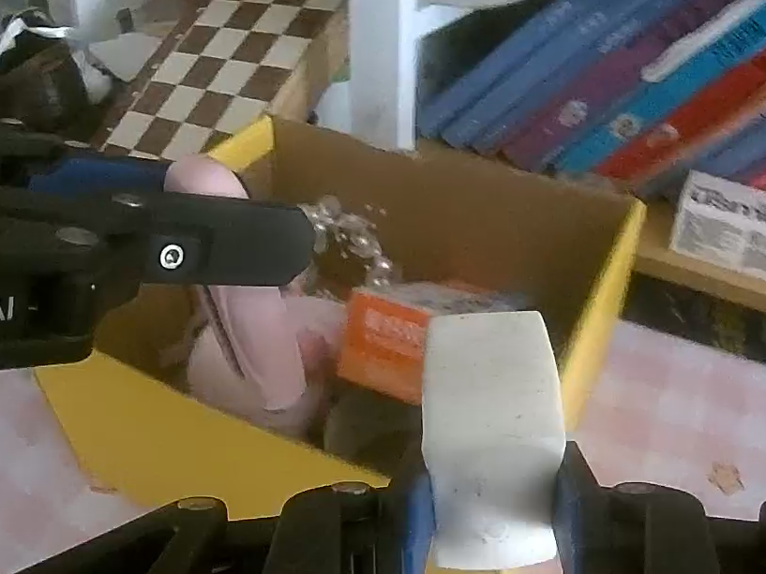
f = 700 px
Prompt: Which is the closer of the two, the chessboard at (268, 41) or the chalky white eraser block at (492, 401)?
Response: the chalky white eraser block

Prompt: Planning a pinch grasp on the chalky white eraser block at (492, 401): how wide is it?
Response: 1.0 inches

Prompt: Looking at this photo, what's the depth of the orange carton at (763, 236)?
Response: 17.0 inches

